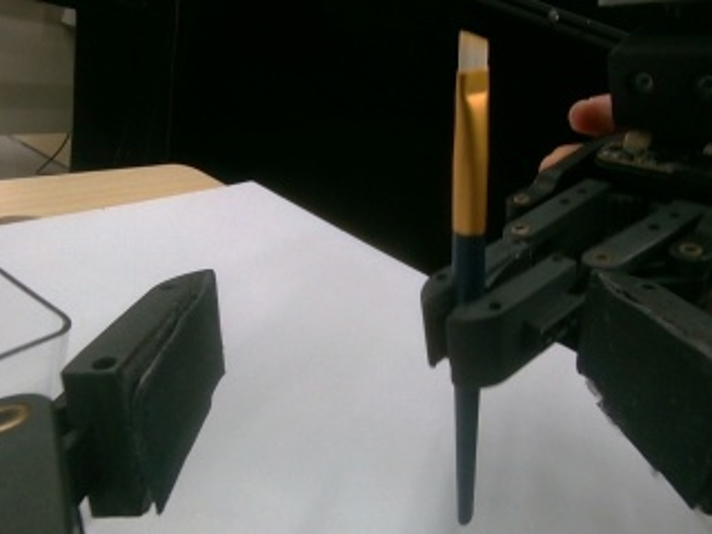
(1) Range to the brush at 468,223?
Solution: Its depth is about 4.4in.
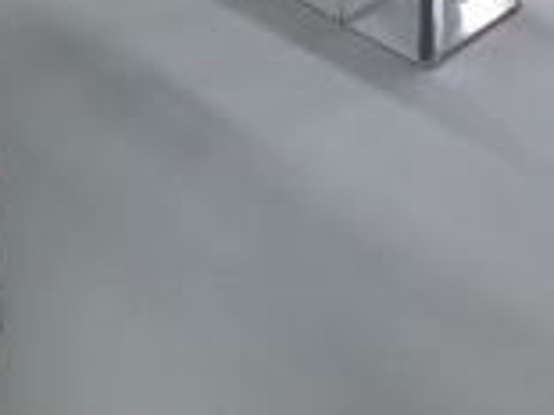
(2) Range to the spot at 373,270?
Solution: Its depth is about 8.7in.
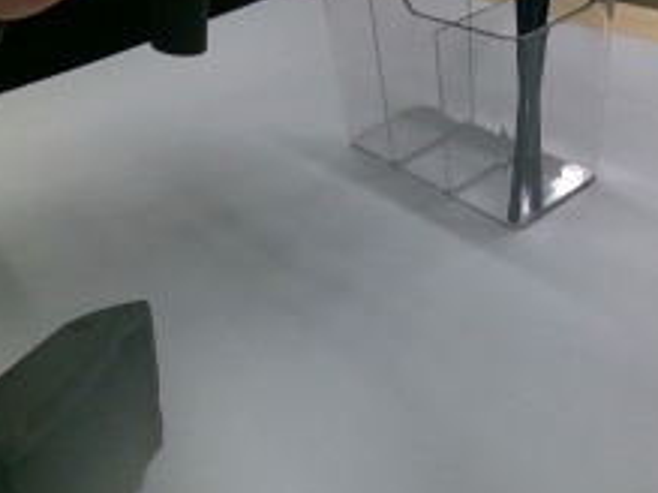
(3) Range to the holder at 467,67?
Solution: Its depth is about 10.1in.
